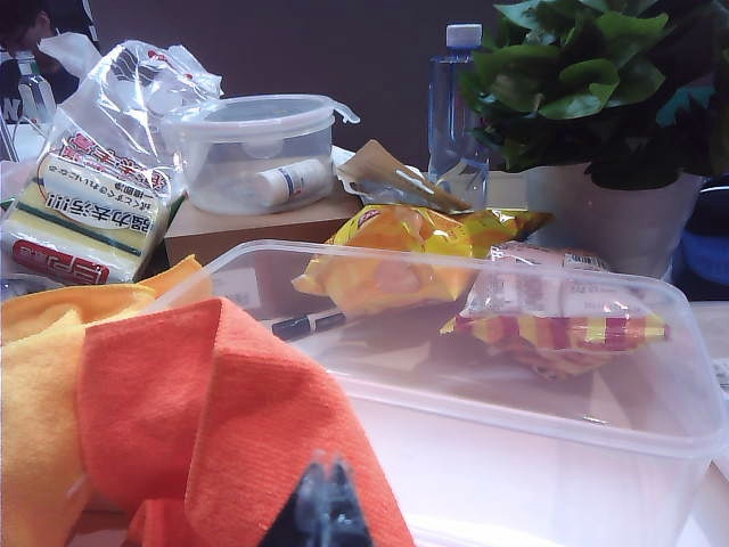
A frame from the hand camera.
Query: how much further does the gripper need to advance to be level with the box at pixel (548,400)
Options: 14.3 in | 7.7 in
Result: 7.7 in
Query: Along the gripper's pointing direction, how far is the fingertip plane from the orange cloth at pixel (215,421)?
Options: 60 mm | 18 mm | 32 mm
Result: 60 mm
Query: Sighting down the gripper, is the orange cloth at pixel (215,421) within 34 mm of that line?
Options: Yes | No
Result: No
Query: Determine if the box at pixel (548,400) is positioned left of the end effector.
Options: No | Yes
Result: No
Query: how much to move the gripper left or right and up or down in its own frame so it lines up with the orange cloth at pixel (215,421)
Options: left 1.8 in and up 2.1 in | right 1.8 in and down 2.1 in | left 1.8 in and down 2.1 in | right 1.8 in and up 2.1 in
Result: left 1.8 in and down 2.1 in
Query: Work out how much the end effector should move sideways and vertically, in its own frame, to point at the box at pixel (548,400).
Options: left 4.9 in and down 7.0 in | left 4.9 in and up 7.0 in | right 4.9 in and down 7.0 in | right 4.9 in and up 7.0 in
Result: right 4.9 in and down 7.0 in
